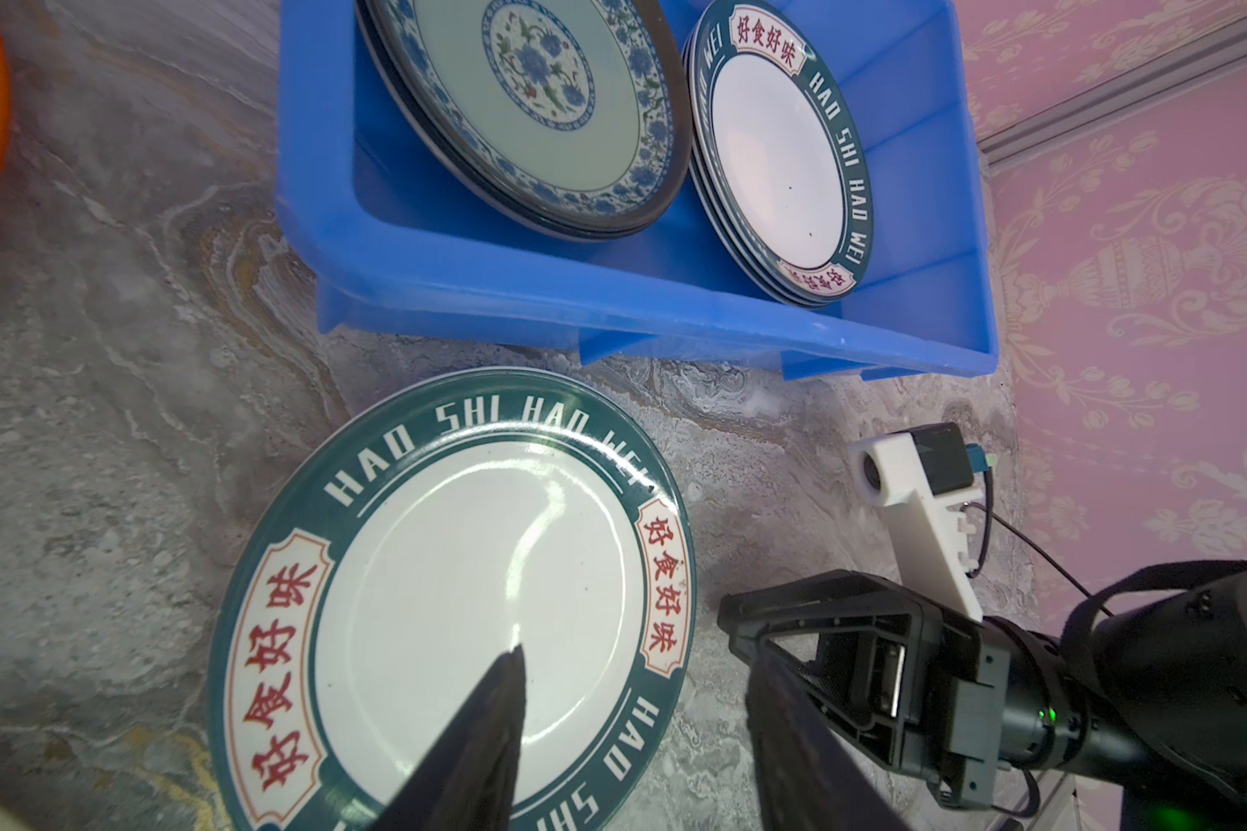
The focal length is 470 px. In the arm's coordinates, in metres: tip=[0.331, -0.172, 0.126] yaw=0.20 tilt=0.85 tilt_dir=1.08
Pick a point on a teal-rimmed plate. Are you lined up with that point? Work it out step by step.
Teal-rimmed plate: pixel (478, 523)
Where the gripper would land if lowered vertically: (464, 584)
Gap right in the picture ≈ 0.004 m
Gap up in the picture ≈ 0.022 m
Picture right, in the arm's axes = (cos(yaw), sin(yaw)) = (cos(0.20), sin(0.20)) = (0.980, 0.199)
Picture up, in the arm's axes = (-sin(yaw), cos(yaw)) = (-0.199, 0.980)
Move = gap right × picture right + gap up × picture up = 0.004 × (0.980, 0.199) + 0.022 × (-0.199, 0.980) = (0.000, 0.022) m
Target = tip + move = (0.331, -0.172) + (0.000, 0.022) = (0.331, -0.150) m
Distance to move = √(0.000² + 0.022²) = 0.022 m
Lined up (within 0.02 m)? 0.022 ≥ 0.02, so no
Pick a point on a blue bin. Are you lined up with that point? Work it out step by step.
Blue bin: pixel (422, 264)
Where the gripper would land if lowered vertically: (464, 584)
Gap right in the picture ≈ -0.040 m
Gap up in the picture ≈ 0.078 m
Picture right, in the arm's axes = (cos(yaw), sin(yaw)) = (cos(0.20), sin(0.20)) = (0.980, 0.199)
Picture up, in the arm's axes = (-sin(yaw), cos(yaw)) = (-0.199, 0.980)
Move = gap right × picture right + gap up × picture up = -0.040 × (0.980, 0.199) + 0.078 × (-0.199, 0.980) = (-0.055, 0.068) m
Target = tip + move = (0.331, -0.172) + (-0.055, 0.068) = (0.276, -0.104) m
Distance to move = √((-0.055)² + 0.068²) = 0.087 m
Lined up (within 0.02 m)? 0.087 ≥ 0.02, so no
